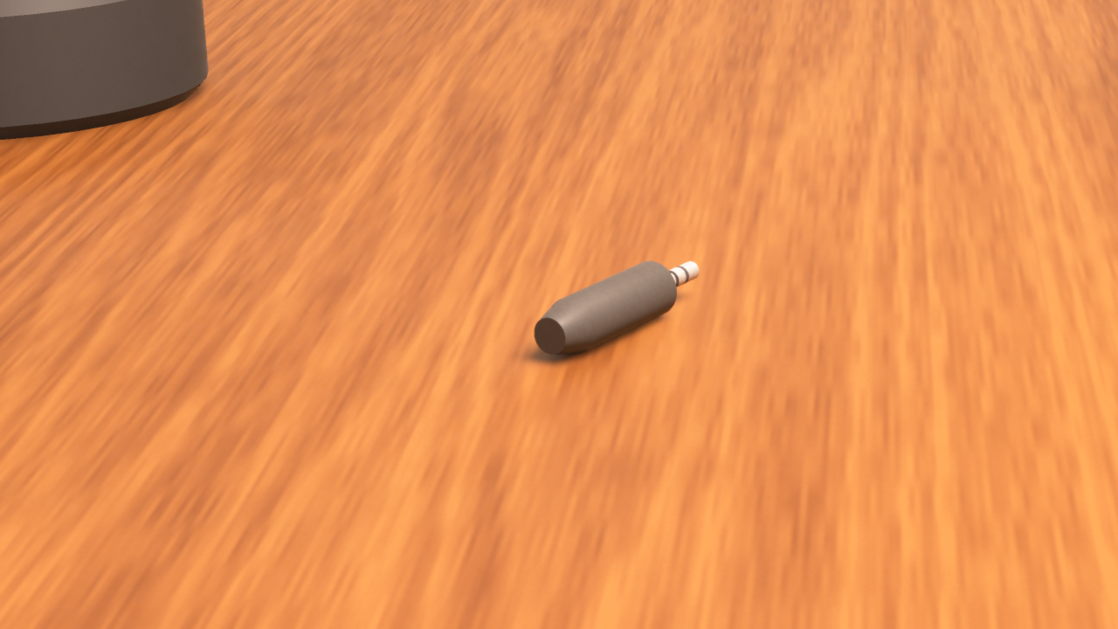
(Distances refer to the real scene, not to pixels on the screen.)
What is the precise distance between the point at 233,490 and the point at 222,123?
0.278 metres

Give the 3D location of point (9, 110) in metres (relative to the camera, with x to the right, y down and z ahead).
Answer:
(-0.134, -0.050, 0.726)

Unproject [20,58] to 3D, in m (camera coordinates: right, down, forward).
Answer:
(-0.131, -0.062, 0.723)

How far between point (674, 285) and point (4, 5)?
24.1 centimetres

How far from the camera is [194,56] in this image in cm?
76.2

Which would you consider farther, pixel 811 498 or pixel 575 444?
pixel 575 444

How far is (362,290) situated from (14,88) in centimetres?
17.8

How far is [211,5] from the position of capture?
0.900 m

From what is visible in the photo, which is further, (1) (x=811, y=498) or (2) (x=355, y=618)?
(1) (x=811, y=498)

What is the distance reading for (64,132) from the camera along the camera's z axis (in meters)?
0.735

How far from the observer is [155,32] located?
743 millimetres

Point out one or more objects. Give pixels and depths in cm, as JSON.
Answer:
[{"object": "plug", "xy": [610, 307], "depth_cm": 53.4}]

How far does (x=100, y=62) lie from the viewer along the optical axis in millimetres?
732

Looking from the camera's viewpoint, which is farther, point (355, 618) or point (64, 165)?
point (64, 165)

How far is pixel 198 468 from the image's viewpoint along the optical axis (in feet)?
1.585

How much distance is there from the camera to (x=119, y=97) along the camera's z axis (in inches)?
29.03

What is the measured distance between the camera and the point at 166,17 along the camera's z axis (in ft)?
2.449
